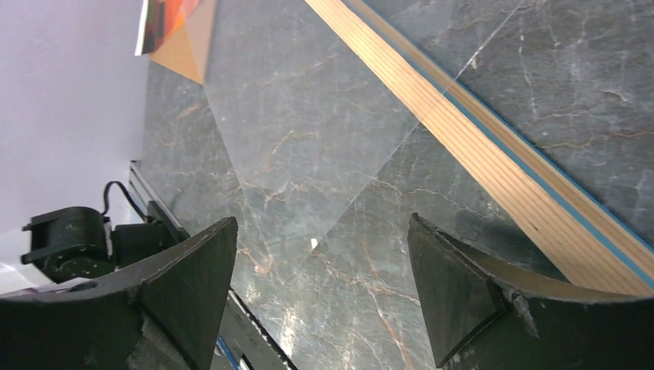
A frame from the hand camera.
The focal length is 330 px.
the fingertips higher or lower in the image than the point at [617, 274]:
higher
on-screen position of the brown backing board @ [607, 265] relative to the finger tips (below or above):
below
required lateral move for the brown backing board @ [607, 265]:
right
